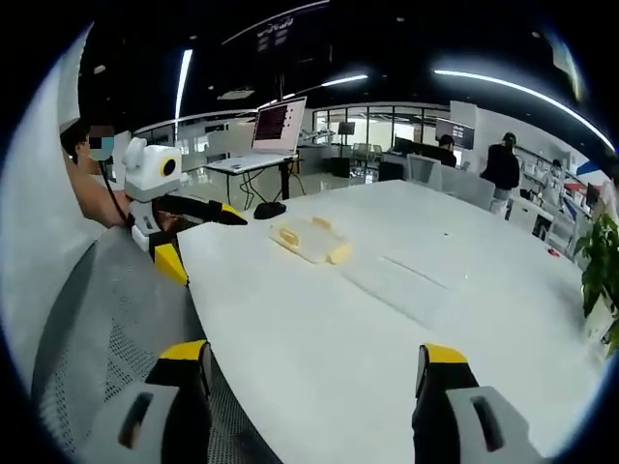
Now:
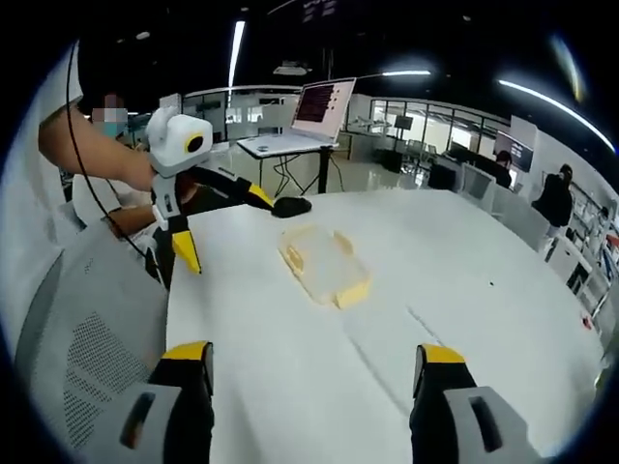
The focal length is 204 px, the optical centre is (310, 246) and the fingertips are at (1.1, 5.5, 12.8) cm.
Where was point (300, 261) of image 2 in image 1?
[295, 239]
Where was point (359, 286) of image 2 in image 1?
[344, 246]
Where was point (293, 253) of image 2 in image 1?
[287, 235]
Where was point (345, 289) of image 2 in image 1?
[334, 250]
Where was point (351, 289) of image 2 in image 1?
[339, 249]
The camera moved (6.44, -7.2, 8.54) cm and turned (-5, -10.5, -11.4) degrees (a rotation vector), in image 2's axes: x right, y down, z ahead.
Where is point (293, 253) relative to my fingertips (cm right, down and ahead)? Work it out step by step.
Match in image 1: (287, 235)
Lens distortion: small
Without the rotation = (287, 235) rotated by (5, 10.5, 11.4) degrees = (329, 216)
Disparity in y = 216 - 253 = -37 px
Pixels from centre = 216 - 246 = -30 px
Depth = (focal length · move down - pixels from centre · move ahead) / disparity = (204 · (-7.2) - (-30) · 8.54) / (-37) = (-1468.8 - (-256.2)) / (-37) = -1212.6 / (-37) = 32.8 cm
Right of the camera = (x - centre x) · depth / focal length = (293 - 310) · 32.8 / 204 = -2.7 cm
Down from the camera = (y - centre y) · depth / focal length = (253 - 246) · 32.8 / 204 = 1.1 cm
Offset = (right, down, depth) - fingertips = (-2.7, 1.1, 32.8) - (1.1, 5.5, 12.8) = (-3.8, -4.4, 20.0) cm
Is that point where the fingertips would close? no
